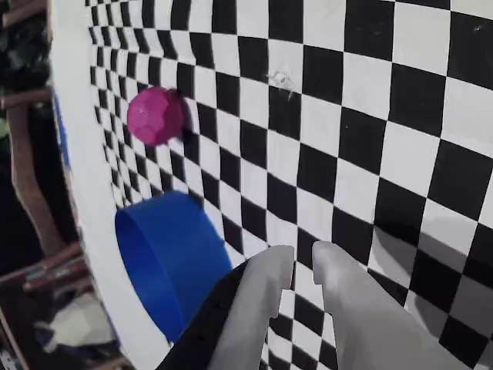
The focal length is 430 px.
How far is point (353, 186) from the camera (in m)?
0.154
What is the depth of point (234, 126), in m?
0.202
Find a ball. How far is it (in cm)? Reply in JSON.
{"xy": [155, 116], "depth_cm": 21.5}
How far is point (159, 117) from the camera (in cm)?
21.6
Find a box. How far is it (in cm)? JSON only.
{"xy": [172, 258], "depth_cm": 22.9}
